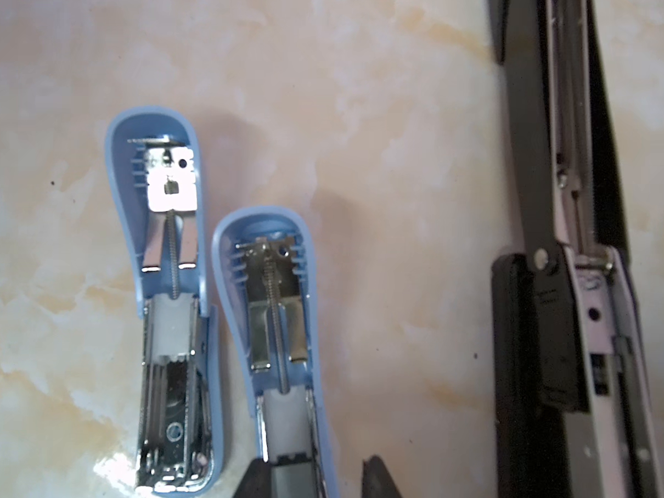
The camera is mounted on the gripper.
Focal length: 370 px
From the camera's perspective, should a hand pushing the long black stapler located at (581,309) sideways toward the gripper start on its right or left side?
right

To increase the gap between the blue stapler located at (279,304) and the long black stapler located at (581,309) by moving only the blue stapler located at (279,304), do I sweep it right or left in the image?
left

